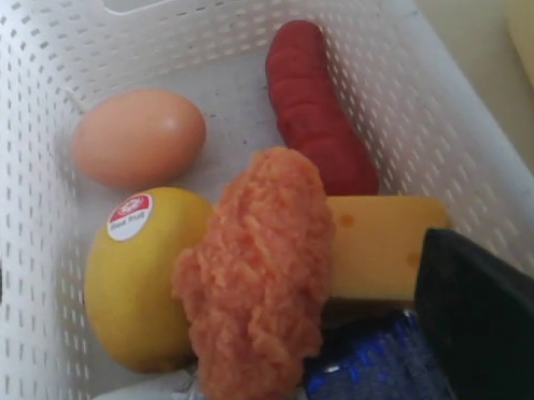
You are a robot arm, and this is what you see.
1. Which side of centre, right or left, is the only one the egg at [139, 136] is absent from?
right
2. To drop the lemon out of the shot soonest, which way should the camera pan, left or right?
right
